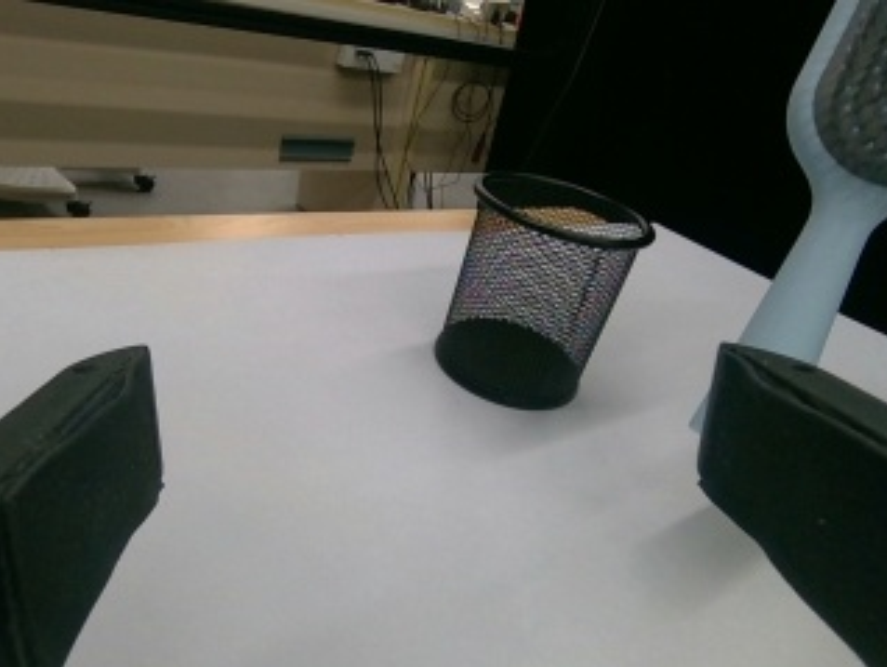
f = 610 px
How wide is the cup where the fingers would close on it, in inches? 3.0
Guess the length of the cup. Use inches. 4.9
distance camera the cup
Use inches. 10.4
